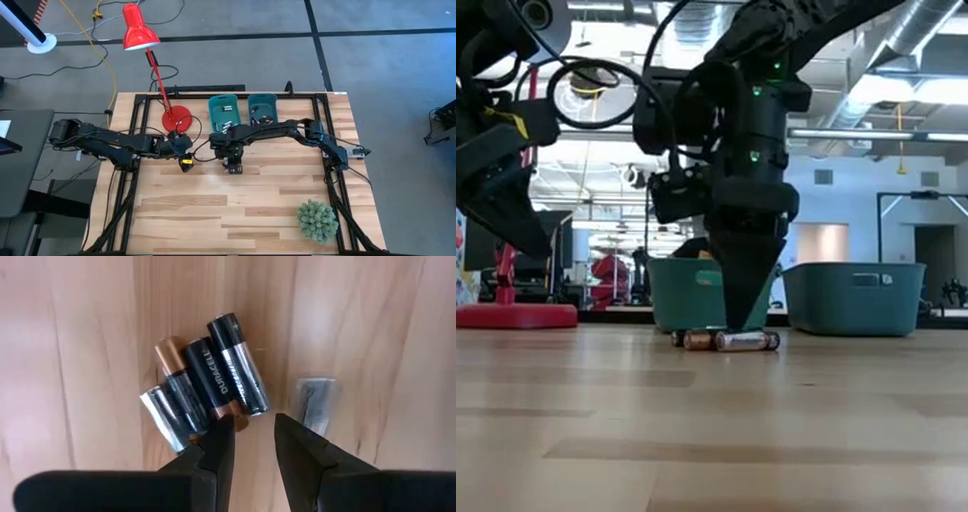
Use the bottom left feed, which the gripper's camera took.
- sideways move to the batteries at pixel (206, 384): 0.8 in left
